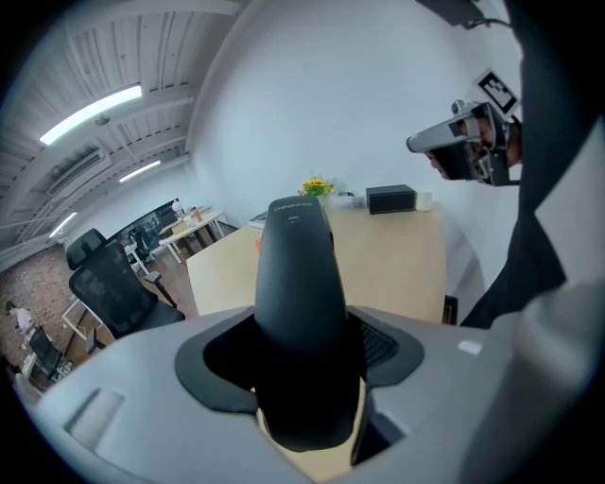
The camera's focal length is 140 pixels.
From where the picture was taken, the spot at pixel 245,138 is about 1.331 m away.
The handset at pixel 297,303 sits 0.086 m from the camera.
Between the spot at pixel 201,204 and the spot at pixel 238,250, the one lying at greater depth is the spot at pixel 201,204.
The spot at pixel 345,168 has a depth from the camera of 0.835 m.
